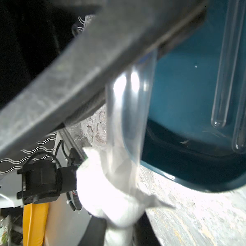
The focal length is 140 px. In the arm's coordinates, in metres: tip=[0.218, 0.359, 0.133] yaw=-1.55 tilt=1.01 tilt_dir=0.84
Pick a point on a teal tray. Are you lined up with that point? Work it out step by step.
Teal tray: at (212, 186)
Going straight down, the gripper lands at: (196, 175)
Offset right in the image ≈ 0.037 m
Offset up in the image ≈ 0.005 m (as if seen from straight overhead; perspective puts the point's pixel below the landing spot)
Image right, in the arm's axes = (cos(yaw), sin(yaw)) = (cos(-1.55), sin(-1.55)) = (0.021, -1.000)
Image up, in the arm's axes = (-sin(yaw), cos(yaw)) = (1.000, 0.021)
Move = offset right * image right + offset up * image up = 0.037 * (0.021, -1.000) + 0.005 * (1.000, 0.021) = (0.006, -0.037) m
New position = tip + move = (0.218, 0.359) + (0.006, -0.037) = (0.224, 0.322) m
Distance to move = sqrt(0.006^2 + (-0.037)^2) = 0.037 m
Lined up (within 0.02 m)? 0.037 >= 0.02, so no
